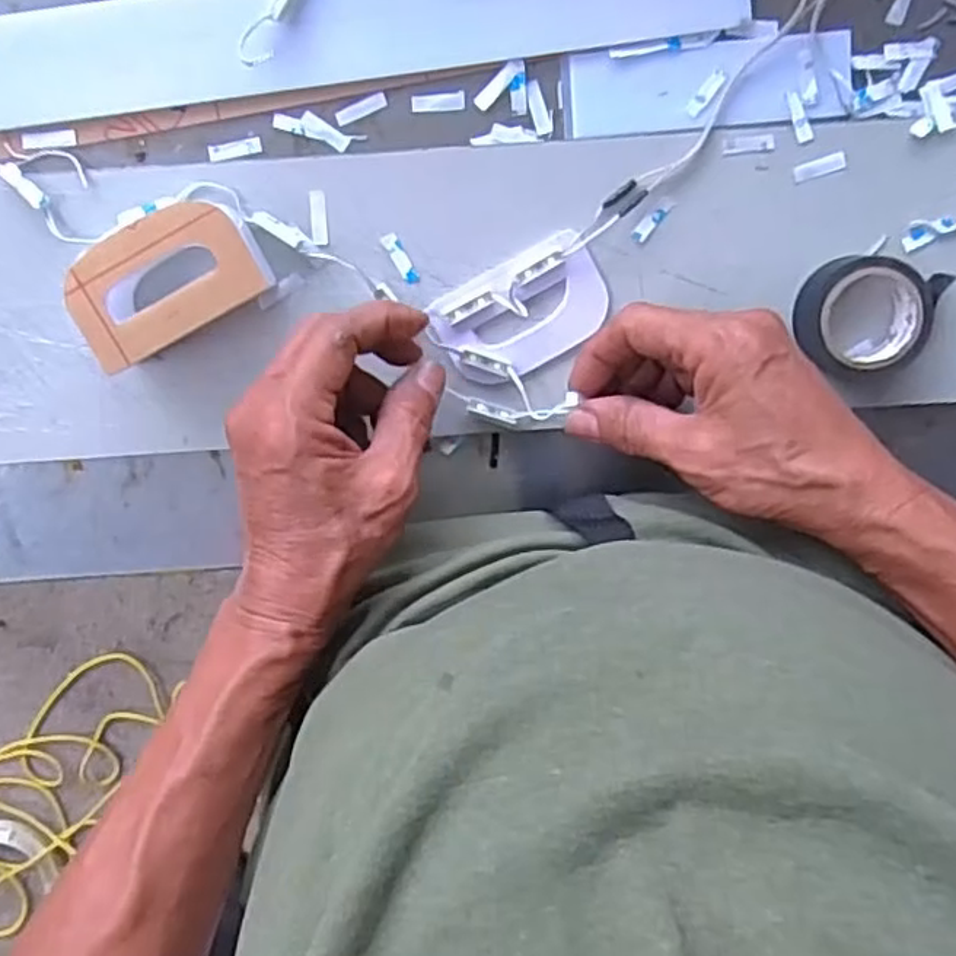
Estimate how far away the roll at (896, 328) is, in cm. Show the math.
Endpoints: (791, 315), (934, 314)
True size ≈ 6.9 cm
Size in the image = √((934 - 791)² + (315 - 314)²) = 143 px
Focal length ≈ 860 px
Distance from the camera = focal length × true size / size in the image = 860 × 6.9 / 143 = 41.5 cm
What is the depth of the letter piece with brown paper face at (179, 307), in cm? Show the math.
Endpoints: (75, 326), (247, 229)
True size ≈ 9.0 cm
Size in the image = √((247 - 75)² + (326 - 229)²) = 197 px
Distance from the camera = focal length × true size / size in the image = 860 × 9.0 / 197 = 39.3 cm
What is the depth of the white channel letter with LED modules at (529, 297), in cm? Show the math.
Endpoints: (436, 346), (594, 259)
True size ≈ 8.7 cm
Size in the image = √((594 - 436)² + (346 - 259)²) = 180 px
Distance from the camera = focal length × true size / size in the image = 860 × 8.7 / 180 = 41.6 cm
